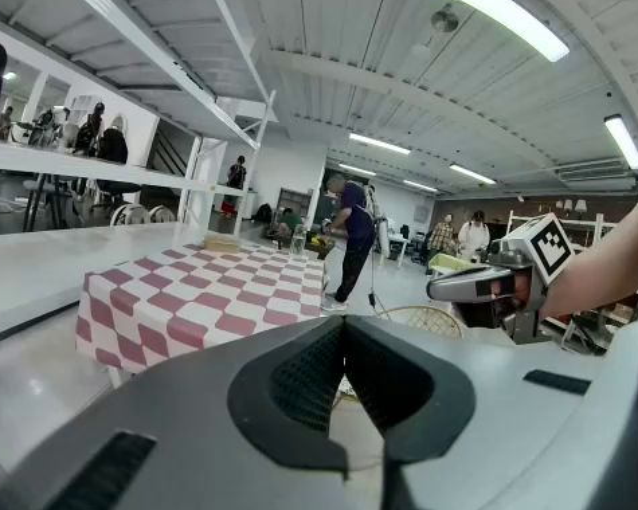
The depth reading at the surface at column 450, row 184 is 452 centimeters.
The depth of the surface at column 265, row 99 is 140 centimeters.
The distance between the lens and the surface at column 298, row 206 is 526 centimeters.
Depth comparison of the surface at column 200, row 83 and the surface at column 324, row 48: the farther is the surface at column 324, row 48.
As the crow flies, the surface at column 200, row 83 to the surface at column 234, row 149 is 405 centimeters.
